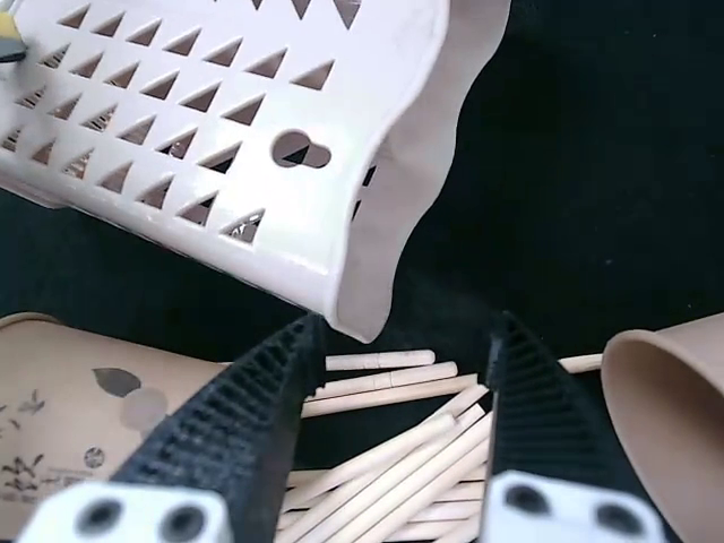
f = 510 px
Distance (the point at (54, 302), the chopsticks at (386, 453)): 0.168 meters.
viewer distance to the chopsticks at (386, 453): 0.181 meters.
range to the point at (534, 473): 0.083 meters.
